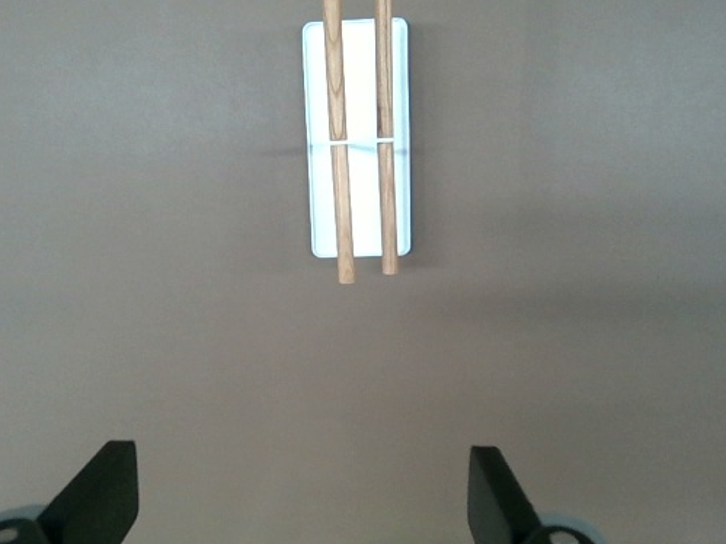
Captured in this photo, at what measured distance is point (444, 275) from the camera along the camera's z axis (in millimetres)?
621

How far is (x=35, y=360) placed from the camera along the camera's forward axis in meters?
0.64

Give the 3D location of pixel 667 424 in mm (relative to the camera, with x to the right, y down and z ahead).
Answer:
(347, 174, 656)

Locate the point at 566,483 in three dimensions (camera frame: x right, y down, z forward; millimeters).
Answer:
(239, 249, 672)

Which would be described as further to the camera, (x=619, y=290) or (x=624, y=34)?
(x=619, y=290)

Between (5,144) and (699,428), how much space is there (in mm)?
836

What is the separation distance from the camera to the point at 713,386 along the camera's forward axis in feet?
2.12

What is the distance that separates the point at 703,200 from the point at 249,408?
0.55 meters

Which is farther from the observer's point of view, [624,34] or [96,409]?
[96,409]

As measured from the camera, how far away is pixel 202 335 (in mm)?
635

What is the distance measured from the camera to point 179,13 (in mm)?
562

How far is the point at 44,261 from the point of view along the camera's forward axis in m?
0.61

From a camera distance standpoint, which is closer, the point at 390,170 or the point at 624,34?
the point at 390,170

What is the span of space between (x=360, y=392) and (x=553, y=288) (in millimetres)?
244

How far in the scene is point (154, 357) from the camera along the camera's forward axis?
640mm

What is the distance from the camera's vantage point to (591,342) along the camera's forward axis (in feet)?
2.09

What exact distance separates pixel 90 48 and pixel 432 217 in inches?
15.71
